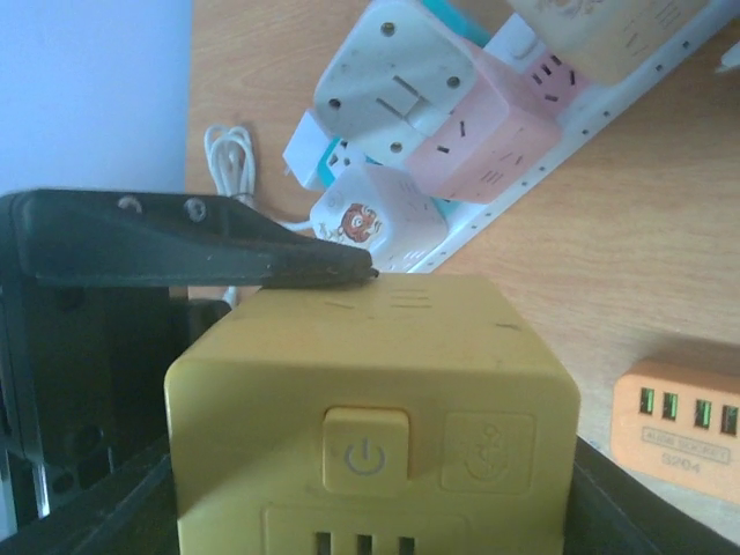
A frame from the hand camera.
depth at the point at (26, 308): 10.6 cm
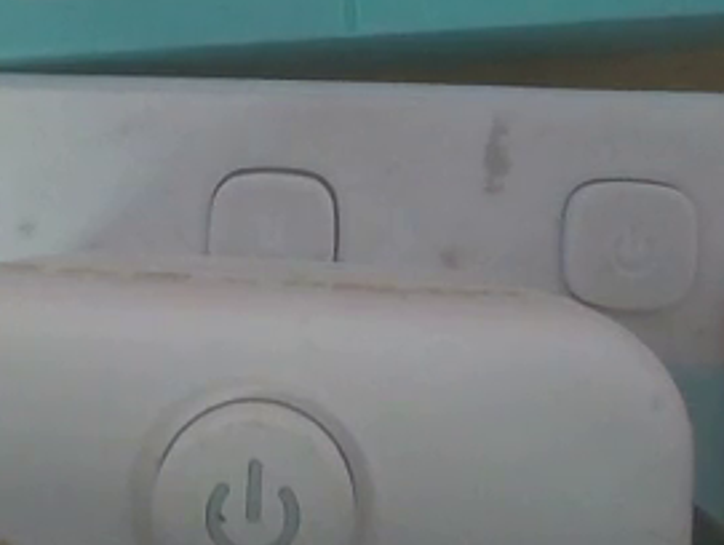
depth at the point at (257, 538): 6.7 cm
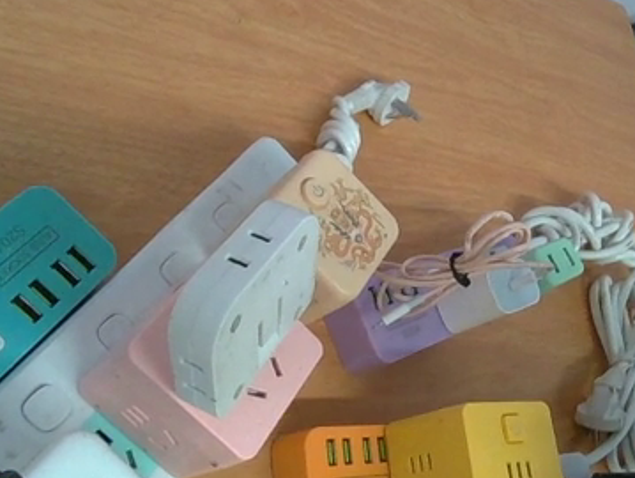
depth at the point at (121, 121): 36.6 cm
